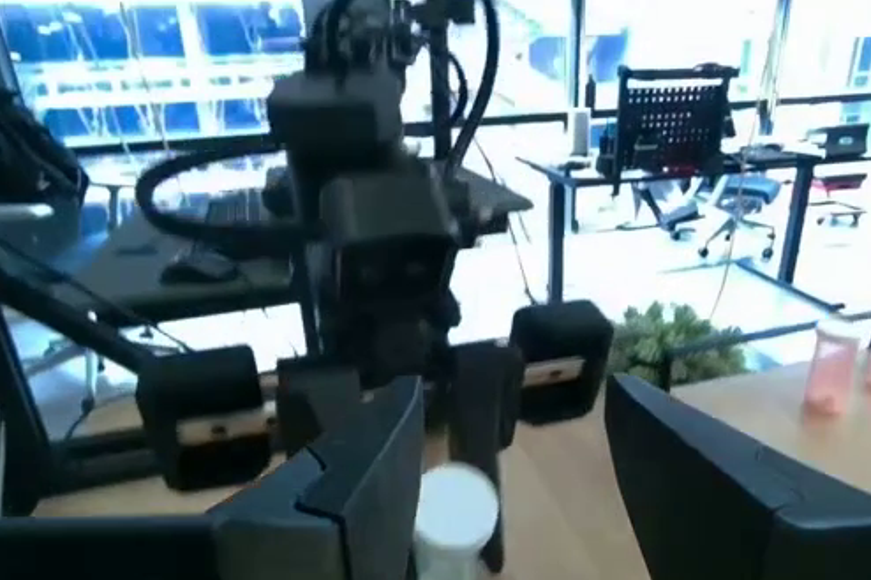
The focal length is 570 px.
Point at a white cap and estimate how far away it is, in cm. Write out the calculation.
Pixel: (455, 515)
Edge pixels: (451, 550), (465, 465)
Span in the image = √((465 − 451)² + (550 − 465)²) = 86 px
True span ≈ 2.6 cm
Distance from the camera = focal length × true span / span in the image = 570 × 2.6 / 86 = 17.2 cm
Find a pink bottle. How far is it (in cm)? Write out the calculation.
Pixel: (836, 335)
Edge pixels: (812, 364), (853, 371)
Span in the image = √((853 − 812)² + (371 − 364)²) = 42 px
True span ≈ 2.5 cm
Distance from the camera = focal length × true span / span in the image = 570 × 2.5 / 42 = 33.9 cm
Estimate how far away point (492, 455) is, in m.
0.208
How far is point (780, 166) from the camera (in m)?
2.524
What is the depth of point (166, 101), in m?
3.086
